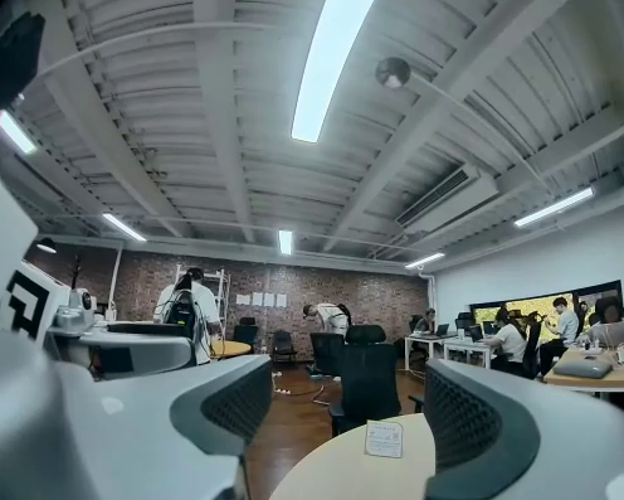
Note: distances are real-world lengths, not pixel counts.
Q1. Report the point-to-point distance between the spot at (185, 214) and the spot at (409, 307).
A1. around 5.88 m

Q2. From the camera, how far is the spot at (256, 130)?
A2. around 1.84 m

Q3. Say which is nearer to the lens: the spot at (331, 227) or the spot at (400, 171).
A3. the spot at (400, 171)

Q4. What is the true 3D distance from the spot at (245, 319) to the spot at (331, 227)?
A4. around 2.60 m

Q5. camera to the spot at (409, 307) distance pls
A5. around 4.73 m

Q6. The spot at (185, 214) is how far from the camera?
A6. around 3.65 m

Q7. If I drew a straight line from the spot at (193, 199) to the spot at (256, 130), how long would it be?
A7. around 1.98 m

Q8. Could you figure out which of the spot at (193, 199) and the spot at (245, 319) is farther away?
A8. the spot at (245, 319)

